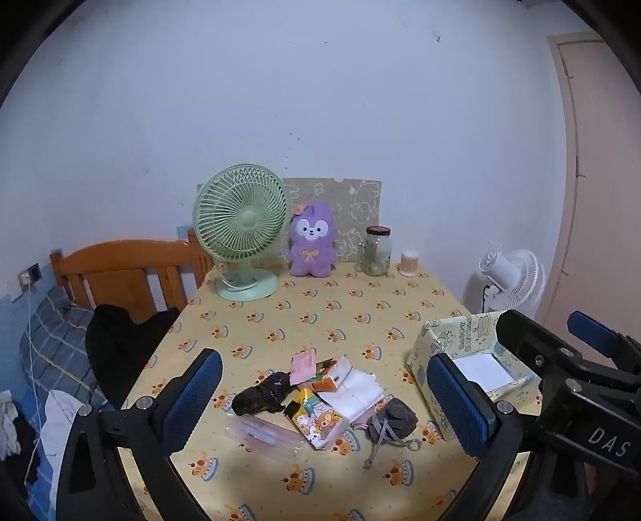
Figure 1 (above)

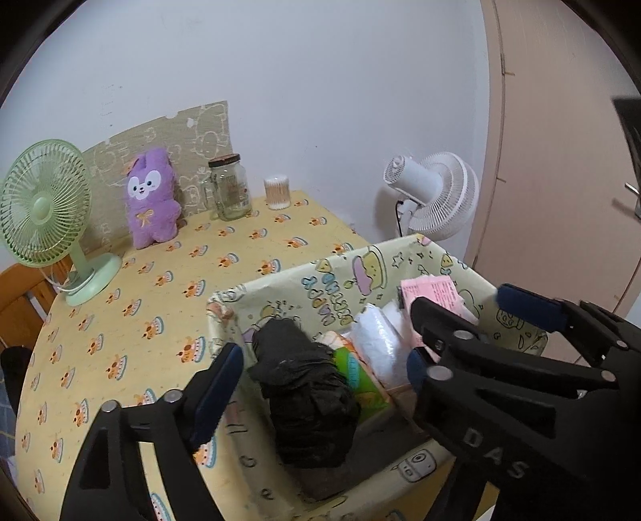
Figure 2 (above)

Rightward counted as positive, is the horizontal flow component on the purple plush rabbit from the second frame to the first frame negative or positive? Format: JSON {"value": "positive"}
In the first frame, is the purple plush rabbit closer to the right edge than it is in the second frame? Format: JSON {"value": "yes"}
